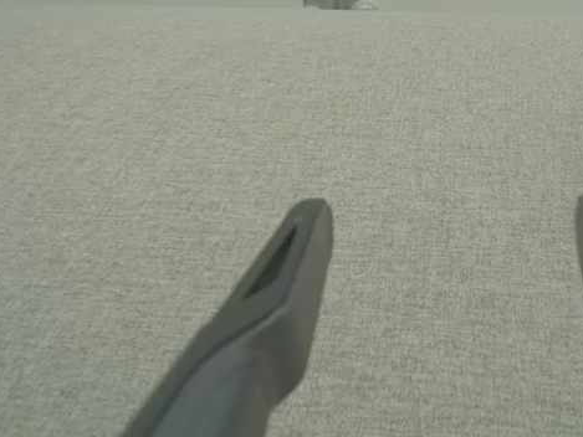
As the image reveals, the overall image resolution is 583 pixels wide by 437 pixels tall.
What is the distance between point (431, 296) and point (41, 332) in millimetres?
136

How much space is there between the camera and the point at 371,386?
19.9cm

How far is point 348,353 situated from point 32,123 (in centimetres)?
21.9

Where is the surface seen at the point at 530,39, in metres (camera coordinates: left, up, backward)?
(-0.152, 0.115, -0.366)

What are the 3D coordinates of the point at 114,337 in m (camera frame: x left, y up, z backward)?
(0.058, -0.040, -0.231)

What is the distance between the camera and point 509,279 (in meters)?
0.216

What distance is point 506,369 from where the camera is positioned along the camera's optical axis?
193 mm

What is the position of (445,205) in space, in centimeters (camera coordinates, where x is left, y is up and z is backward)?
(-6.4, 0.5, -24.9)

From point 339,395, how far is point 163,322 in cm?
7.0

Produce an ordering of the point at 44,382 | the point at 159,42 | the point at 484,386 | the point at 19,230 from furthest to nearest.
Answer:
the point at 159,42, the point at 19,230, the point at 44,382, the point at 484,386

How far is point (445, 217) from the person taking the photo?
24.4 cm

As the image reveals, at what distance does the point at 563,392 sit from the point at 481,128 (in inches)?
5.55

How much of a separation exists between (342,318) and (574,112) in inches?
6.57

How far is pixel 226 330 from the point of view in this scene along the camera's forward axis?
0.083 metres

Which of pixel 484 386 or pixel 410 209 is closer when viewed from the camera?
pixel 484 386

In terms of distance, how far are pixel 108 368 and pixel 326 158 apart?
0.122 meters

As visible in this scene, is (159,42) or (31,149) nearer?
(31,149)

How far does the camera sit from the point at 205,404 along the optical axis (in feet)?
0.243

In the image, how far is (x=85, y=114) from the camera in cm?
34.2

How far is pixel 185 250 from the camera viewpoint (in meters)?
0.255

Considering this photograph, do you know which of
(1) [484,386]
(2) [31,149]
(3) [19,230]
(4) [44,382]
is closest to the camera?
(1) [484,386]

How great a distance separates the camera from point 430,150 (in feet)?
0.909
